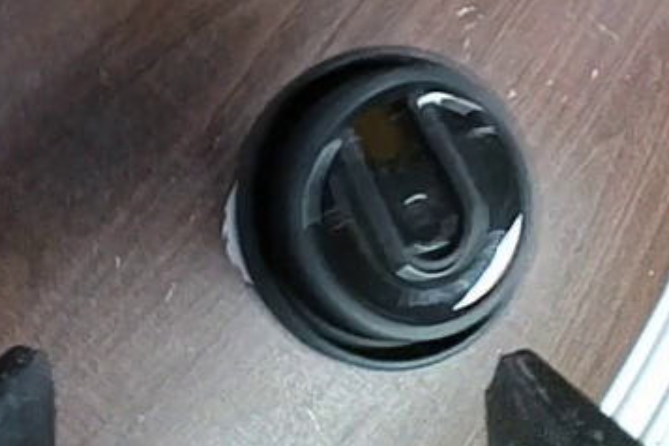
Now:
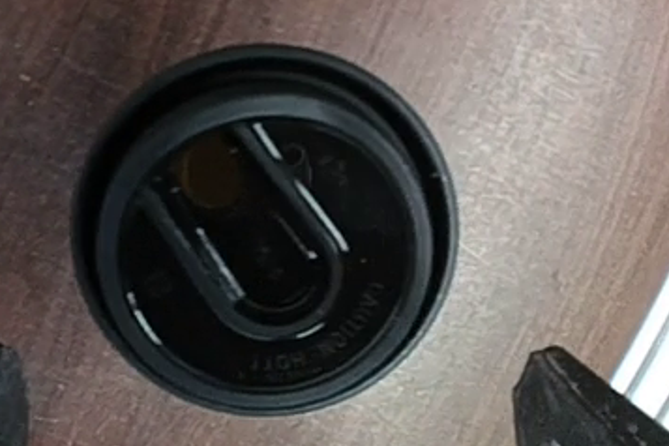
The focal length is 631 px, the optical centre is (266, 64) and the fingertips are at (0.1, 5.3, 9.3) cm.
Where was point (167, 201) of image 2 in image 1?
[355, 142]
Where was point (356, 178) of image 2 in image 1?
[491, 159]
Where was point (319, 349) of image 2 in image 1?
[439, 295]
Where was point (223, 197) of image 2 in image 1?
[386, 153]
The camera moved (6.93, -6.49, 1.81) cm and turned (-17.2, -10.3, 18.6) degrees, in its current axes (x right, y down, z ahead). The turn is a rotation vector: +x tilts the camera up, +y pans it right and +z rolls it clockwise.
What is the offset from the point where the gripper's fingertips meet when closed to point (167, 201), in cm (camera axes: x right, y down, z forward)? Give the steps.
In image 1: (355, 142)
Lens distortion: small
With the camera's turn undone = (355, 142) rotated by (17.2, 10.3, -18.6) degrees = (466, -101)
Shift in y = -101 - 201 = -302 px
Pixels from centre = -101 - 64 = -165 px
Depth = (focal length * move down - pixels from centre * move ahead) / shift = (631 * (-6.49) - (-165) * 1.81) / (-302) = (-4095.19 - (-298.65)) / (-302) = -3796.54 / (-302) = 12.6 cm
Right of the camera = (x - centre x) * depth / focal length = (167 - 266) * 12.6 / 631 = -2.0 cm
Down from the camera = (y - centre y) * depth / focal length = (201 - 64) * 12.6 / 631 = 2.7 cm
From the fingertips = (right, down, depth) - fingertips = (-2.0, 2.7, 12.6) - (0.1, 5.3, 9.3) = (-2.1, -2.6, 3.3) cm
Would the fingertips close on that exact spot? no
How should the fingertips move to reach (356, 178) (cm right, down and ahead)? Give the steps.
In image 1: (491, 159)
Lens distortion: small
With the camera's turn undone = (491, 159) rotated by (17.2, 10.3, -18.6) degrees = (623, -135)
Shift in y = -135 - 178 = -313 px
Pixels from centre = -135 - 64 = -199 px
Depth = (focal length * move down - pixels from centre * move ahead) / shift = (631 * (-6.49) - (-199) * 1.81) / (-313) = (-4095.19 - (-360.19)) / (-313) = -3735 / (-313) = 11.9 cm
Right of the camera = (x - centre x) * depth / focal length = (356 - 266) * 11.9 / 631 = 1.7 cm
Down from the camera = (y - centre y) * depth / focal length = (178 - 64) * 11.9 / 631 = 2.1 cm
From the fingertips = (right, down, depth) - fingertips = (1.7, 2.1, 11.9) - (0.1, 5.3, 9.3) = (1.6, -3.2, 2.6) cm
Would the fingertips close on that exact spot? no
